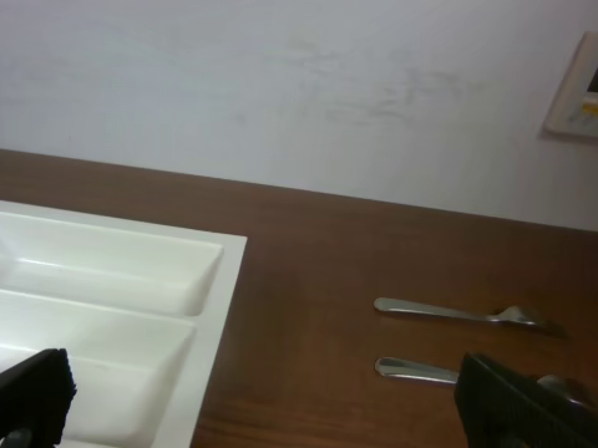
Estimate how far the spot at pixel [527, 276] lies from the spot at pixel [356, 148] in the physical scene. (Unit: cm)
26.7 centimetres
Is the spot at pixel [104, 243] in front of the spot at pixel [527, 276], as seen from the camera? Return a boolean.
true
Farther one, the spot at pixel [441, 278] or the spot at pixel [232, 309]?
the spot at pixel [441, 278]
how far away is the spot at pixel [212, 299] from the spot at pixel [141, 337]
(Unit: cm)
5.7 centimetres
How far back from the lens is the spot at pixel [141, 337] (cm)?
27.9 centimetres
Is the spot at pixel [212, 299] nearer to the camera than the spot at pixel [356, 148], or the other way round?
the spot at pixel [212, 299]
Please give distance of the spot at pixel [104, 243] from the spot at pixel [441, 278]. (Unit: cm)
36.0 centimetres
